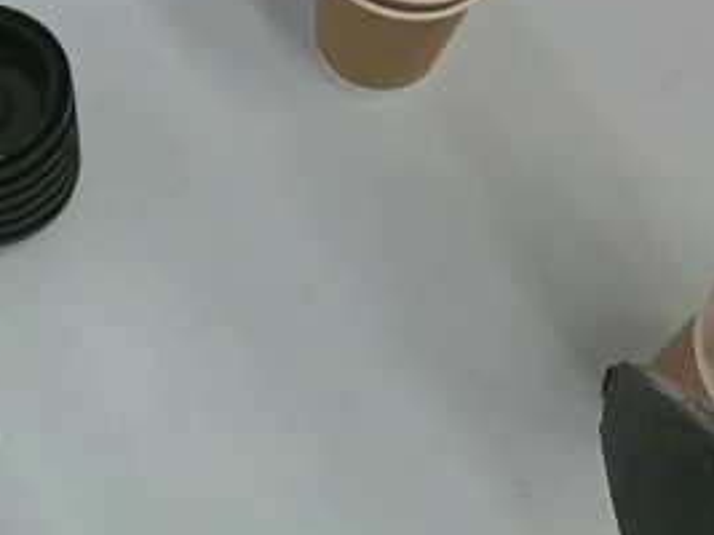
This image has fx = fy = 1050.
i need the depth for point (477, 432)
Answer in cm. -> around 48.8 cm
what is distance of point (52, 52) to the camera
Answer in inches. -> around 17.4 in
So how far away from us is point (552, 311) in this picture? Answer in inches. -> around 20.4 in
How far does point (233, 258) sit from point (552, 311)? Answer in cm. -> around 15.8 cm
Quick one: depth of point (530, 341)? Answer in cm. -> around 51.1 cm
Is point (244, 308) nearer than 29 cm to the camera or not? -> nope
